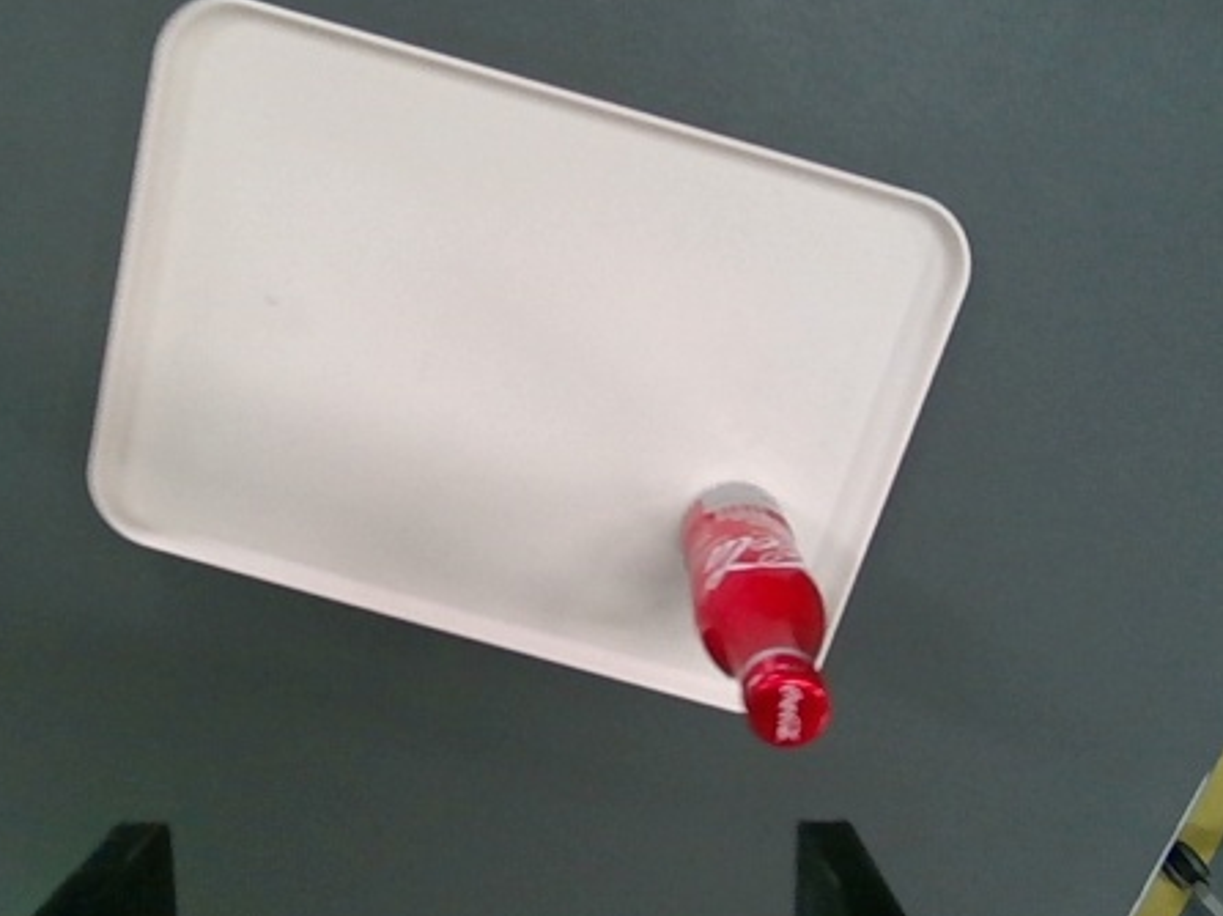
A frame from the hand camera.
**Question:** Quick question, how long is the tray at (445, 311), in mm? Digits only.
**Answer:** 383

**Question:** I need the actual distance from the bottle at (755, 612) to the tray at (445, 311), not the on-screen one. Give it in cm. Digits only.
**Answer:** 21.1

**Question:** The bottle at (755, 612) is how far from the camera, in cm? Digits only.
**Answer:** 38.1

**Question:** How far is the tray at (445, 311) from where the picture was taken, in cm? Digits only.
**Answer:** 49.8

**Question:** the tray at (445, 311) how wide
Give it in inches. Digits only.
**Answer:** 10.4

